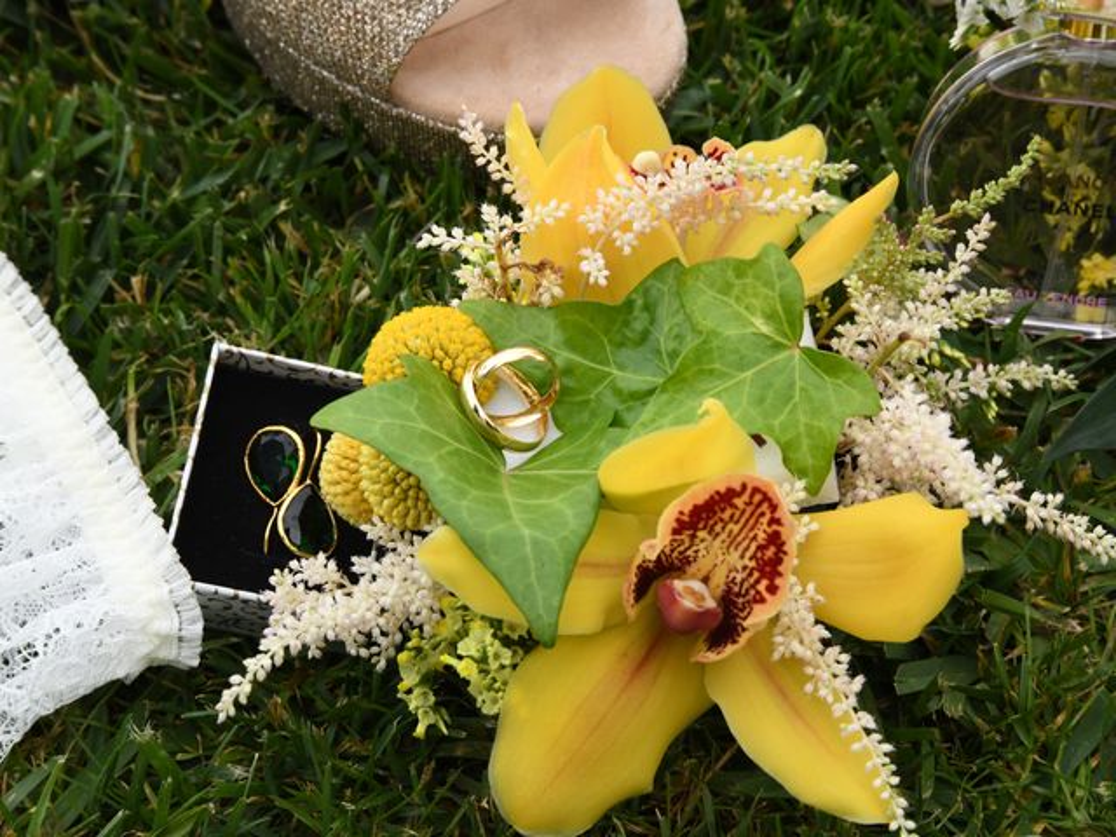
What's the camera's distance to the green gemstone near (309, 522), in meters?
About 0.542 m.
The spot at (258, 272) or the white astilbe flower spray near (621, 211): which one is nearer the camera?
The white astilbe flower spray near (621, 211), I think.
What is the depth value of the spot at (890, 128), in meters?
Around 0.648 m.
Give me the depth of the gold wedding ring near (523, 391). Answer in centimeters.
Maybe 47.8 cm.
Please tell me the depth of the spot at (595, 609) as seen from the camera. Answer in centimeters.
Depth: 47.1 cm.
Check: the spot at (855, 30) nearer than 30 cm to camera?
No
